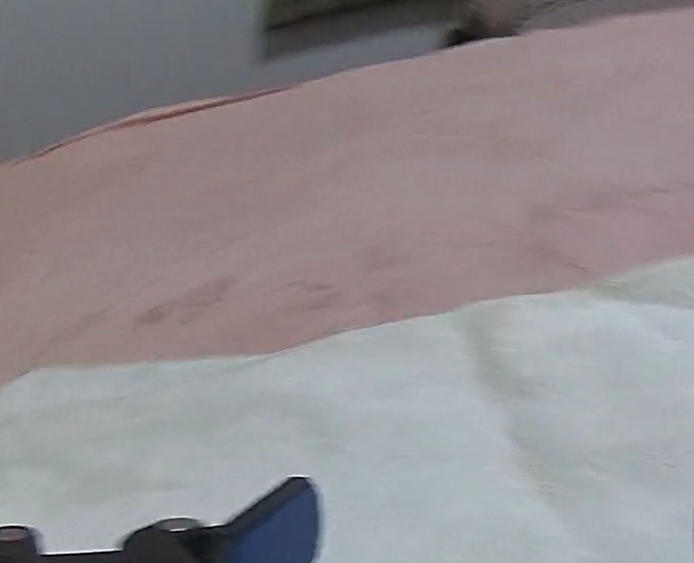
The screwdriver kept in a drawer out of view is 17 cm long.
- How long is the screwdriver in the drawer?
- The screwdriver in the drawer is 17 cm long.
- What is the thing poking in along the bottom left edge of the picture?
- part of a gripper
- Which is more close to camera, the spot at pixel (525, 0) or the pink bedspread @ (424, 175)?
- the pink bedspread @ (424, 175)
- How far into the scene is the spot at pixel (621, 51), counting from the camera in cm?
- about 56.2 cm
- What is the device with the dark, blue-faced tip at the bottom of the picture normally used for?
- gripping and picking things up
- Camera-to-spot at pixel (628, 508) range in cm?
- about 15.9 cm
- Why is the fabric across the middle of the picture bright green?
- The fabric across the middle is pink, not green.
